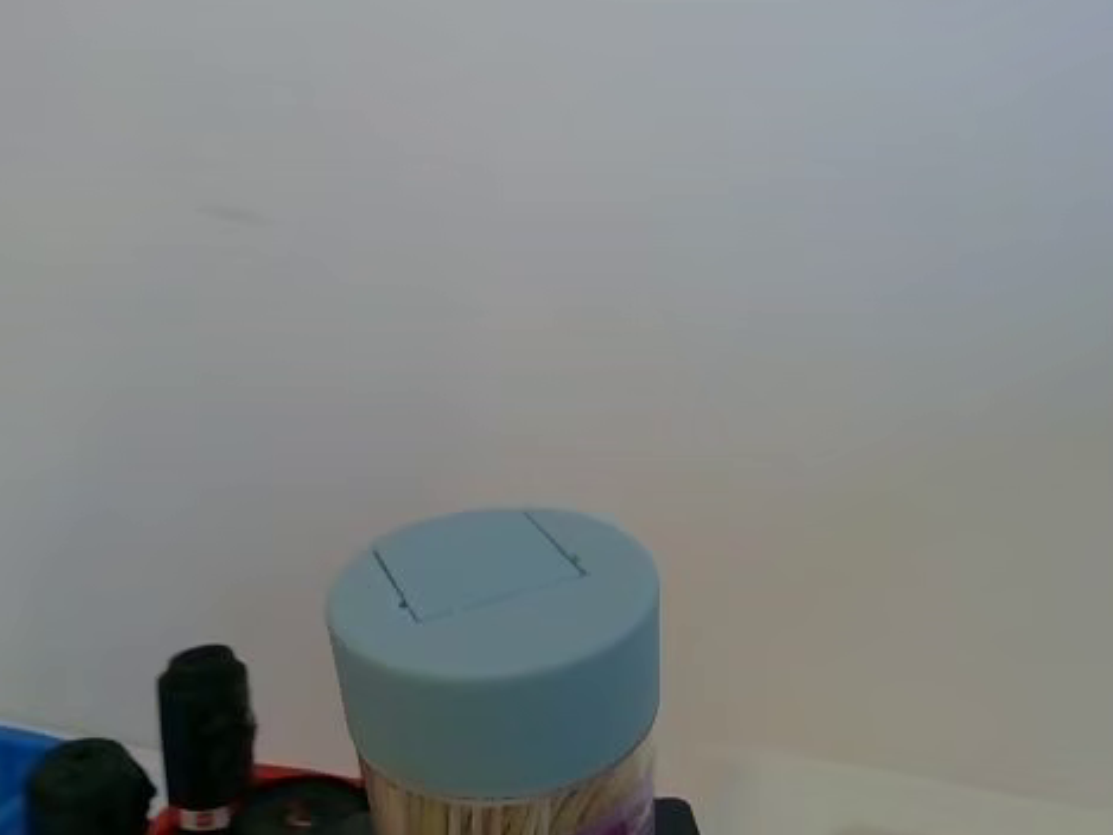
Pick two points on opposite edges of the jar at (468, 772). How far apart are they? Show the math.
Real size ~ 4.2 cm
Endpoints: (364, 772), (651, 772)
Size in pixels = 651 - 364 = 287 px
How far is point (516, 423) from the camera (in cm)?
50.9
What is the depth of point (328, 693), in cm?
59.8
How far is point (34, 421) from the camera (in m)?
0.590
